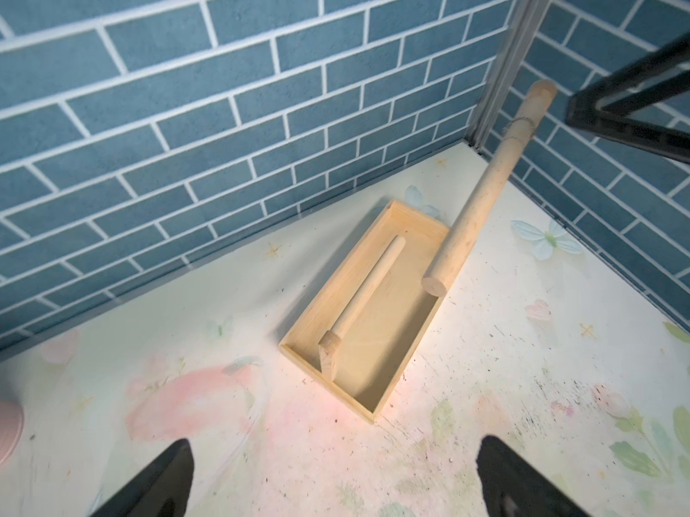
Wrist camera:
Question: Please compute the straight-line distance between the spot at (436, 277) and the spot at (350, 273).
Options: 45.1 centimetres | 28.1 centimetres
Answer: 28.1 centimetres

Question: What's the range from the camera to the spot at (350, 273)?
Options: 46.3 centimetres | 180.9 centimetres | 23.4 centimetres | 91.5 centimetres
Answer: 46.3 centimetres

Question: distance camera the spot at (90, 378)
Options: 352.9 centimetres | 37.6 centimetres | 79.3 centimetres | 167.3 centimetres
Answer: 37.6 centimetres

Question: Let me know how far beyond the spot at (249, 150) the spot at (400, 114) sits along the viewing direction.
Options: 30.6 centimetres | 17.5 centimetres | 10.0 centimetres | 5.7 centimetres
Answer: 10.0 centimetres

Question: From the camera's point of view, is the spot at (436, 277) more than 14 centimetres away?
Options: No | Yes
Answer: Yes

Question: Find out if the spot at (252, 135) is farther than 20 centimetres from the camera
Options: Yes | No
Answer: Yes

